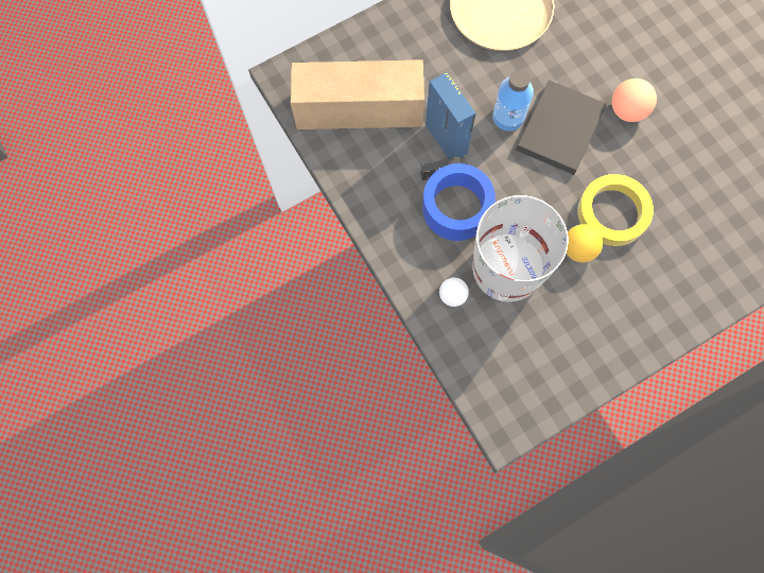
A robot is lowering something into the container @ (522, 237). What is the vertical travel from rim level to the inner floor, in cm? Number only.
13

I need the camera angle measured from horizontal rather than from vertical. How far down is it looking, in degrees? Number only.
74

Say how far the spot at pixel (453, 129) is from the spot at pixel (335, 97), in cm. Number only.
19

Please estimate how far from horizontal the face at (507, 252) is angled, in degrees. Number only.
0

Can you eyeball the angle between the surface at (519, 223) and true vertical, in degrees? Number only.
4

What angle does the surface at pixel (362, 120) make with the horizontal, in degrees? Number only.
90

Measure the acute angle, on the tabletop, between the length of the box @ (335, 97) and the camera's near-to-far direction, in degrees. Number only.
88

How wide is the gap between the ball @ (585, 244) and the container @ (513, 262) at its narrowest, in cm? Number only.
3

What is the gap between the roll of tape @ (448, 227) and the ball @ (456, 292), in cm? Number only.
7

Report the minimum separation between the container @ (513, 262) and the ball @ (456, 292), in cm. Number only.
2

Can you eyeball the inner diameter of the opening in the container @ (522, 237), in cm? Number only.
12

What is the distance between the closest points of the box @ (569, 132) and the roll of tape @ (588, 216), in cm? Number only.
3

